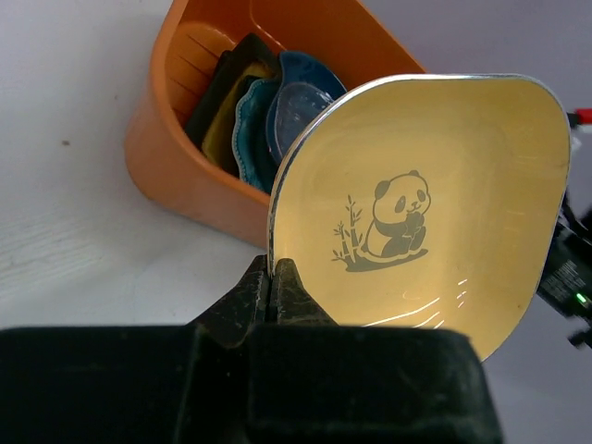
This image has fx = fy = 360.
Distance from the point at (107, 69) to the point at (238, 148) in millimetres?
168
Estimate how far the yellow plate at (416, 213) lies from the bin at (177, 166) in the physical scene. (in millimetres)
174
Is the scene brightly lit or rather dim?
Rather dim
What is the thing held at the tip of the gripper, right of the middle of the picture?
A yellow plate with a panda design
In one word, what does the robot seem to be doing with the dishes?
Sorting
